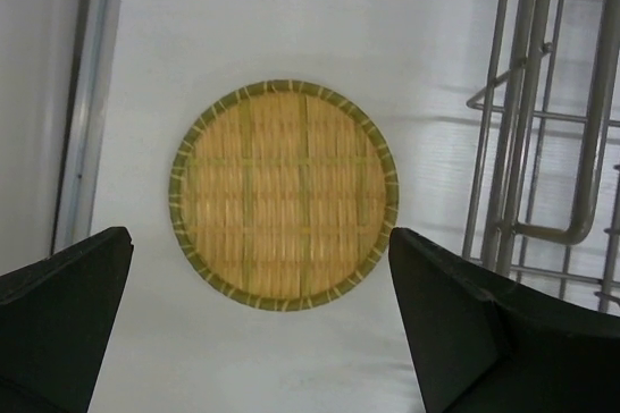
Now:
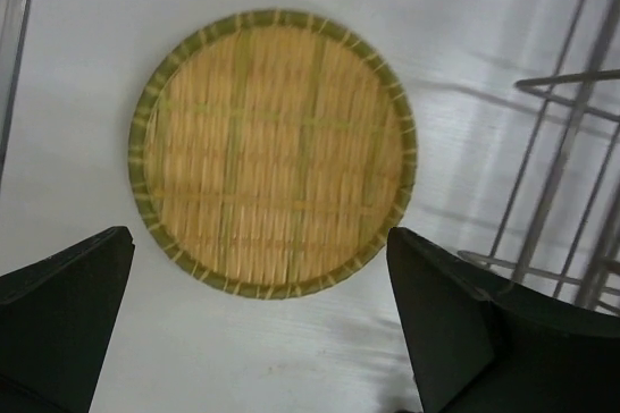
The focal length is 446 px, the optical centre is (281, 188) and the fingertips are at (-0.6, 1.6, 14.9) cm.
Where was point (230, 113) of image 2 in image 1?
[242, 163]
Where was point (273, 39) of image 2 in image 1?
[266, 102]
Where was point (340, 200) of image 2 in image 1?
[338, 222]
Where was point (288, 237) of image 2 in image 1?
[299, 258]
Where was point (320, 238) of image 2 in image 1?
[326, 256]
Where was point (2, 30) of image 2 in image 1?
[93, 129]
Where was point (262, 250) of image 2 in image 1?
[278, 269]
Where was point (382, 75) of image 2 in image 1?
[354, 116]
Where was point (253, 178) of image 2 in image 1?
[266, 212]
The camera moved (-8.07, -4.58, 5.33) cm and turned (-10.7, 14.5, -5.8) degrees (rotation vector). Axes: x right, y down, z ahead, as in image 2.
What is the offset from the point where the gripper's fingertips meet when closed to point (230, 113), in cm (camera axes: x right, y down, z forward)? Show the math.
In image 1: (242, 163)
Lens distortion: small
Without the rotation = (242, 163) rotated by (10.7, -14.5, 5.8) degrees = (127, 63)
Parallax in x = 127 - 230 = -103 px
Pixels from centre = 127 - 281 = -154 px
Depth = (focal length · move right - pixels from centre · move ahead) / parallax = (446 · (-8.07) - (-154) · 5.33) / (-103) = (-3599.22 - (-820.82)) / (-103) = -2778.4 / (-103) = 27.0 cm
Right of the camera = (x - centre x) · depth / focal length = (230 - 281) · 27.0 / 446 = -3.1 cm
Down from the camera = (y - centre y) · depth / focal length = (113 - 188) · 27.0 / 446 = -4.5 cm
Offset = (right, down, depth) - fingertips = (-3.1, -4.5, 27.0) - (-0.6, 1.6, 14.9) = (-2.5, -6.1, 12.1) cm
Would the fingertips close on that exact spot? no
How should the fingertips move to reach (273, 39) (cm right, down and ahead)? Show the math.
In image 1: (266, 102)
Lens distortion: small
Without the rotation = (266, 102) rotated by (10.7, -14.5, 5.8) degrees = (159, -2)
Parallax in x = 159 - 273 = -114 px
Pixels from centre = 159 - 281 = -122 px
Depth = (focal length · move right - pixels from centre · move ahead) / parallax = (446 · (-8.07) - (-122) · 5.33) / (-114) = (-3599.22 - (-650.26)) / (-114) = -2948.96 / (-114) = 25.9 cm
Right of the camera ≈ -0.5 cm
Down from the camera ≈ -8.8 cm
Offset = (right, down, depth) - fingertips = (-0.5, -8.8, 25.9) - (-0.6, 1.6, 14.9) = (0.1, -10.4, 11.0) cm
Would the fingertips close on that exact spot? no
